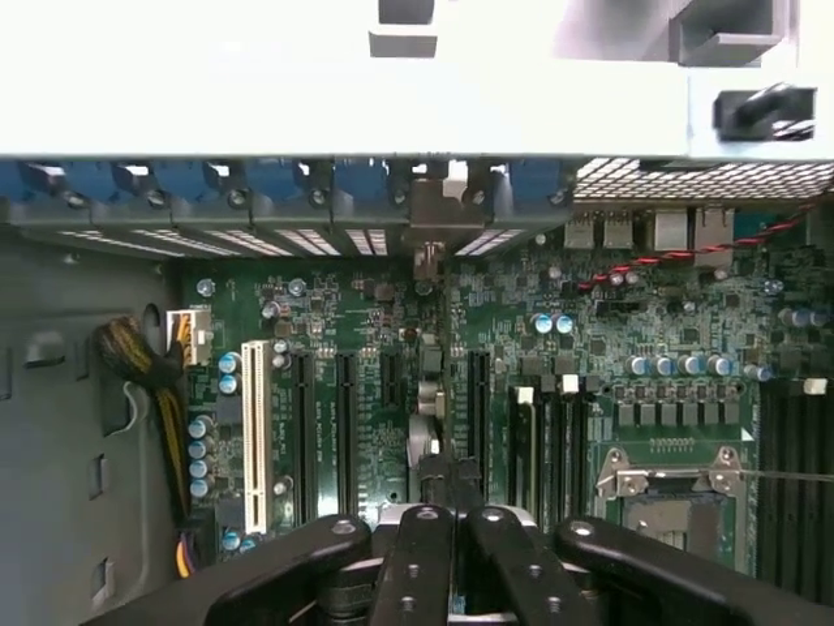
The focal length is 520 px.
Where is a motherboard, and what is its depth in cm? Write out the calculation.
Location: (597, 381)
Endpoints: (188, 382), (758, 396)
Apparent span = sqrt((758 - 188)**2 + (396 - 382)**2) = 570 px
Real span ~ 27.4 cm
Distance = focal length * real span / apparent span = 520 * 27.4 / 570 = 25.0 cm
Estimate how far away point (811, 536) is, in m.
0.25
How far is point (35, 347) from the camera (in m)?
0.15
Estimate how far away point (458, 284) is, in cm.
24.1
